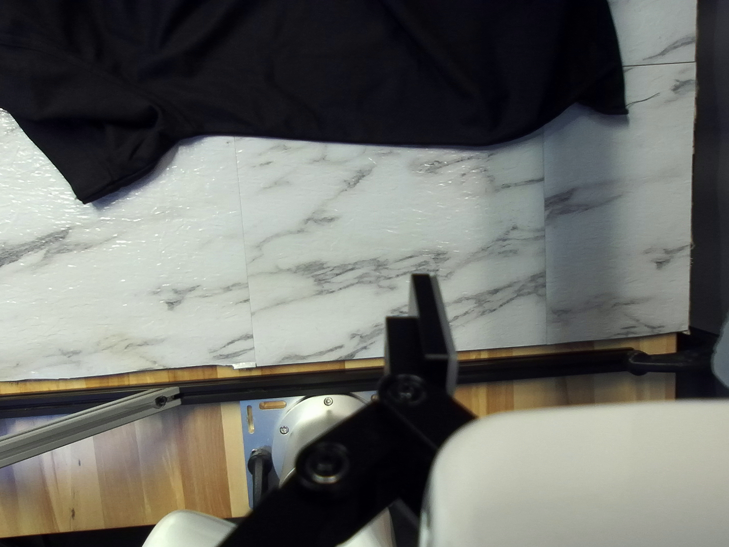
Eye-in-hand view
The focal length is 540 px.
Input: Give me the range from the camera to the surface at [1, 364]. I need it in centimeters.
Output: 54.6 centimetres
Input: depth of the surface at [172, 123]
I need it in centimeters.
Output: 51.4 centimetres
Input: Quick one: depth of the surface at [144, 182], in centimeters?
Output: 52.3 centimetres
Input: What depth would a depth sensor at the camera report for the surface at [89, 524], in centimeters?
Output: 58.2 centimetres
